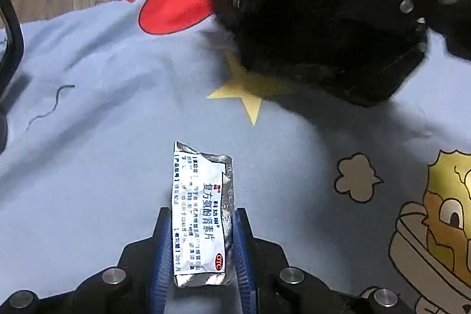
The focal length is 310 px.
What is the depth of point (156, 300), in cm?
7.0
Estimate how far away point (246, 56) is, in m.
0.172
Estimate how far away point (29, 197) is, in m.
0.150
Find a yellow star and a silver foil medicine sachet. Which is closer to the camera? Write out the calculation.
Yellow star: pixel (247, 93), depth: about 18.9 cm
Silver foil medicine sachet: pixel (200, 213), depth: about 11.6 cm
Comparison: 11.6 < 18.9
Closer to the camera: silver foil medicine sachet
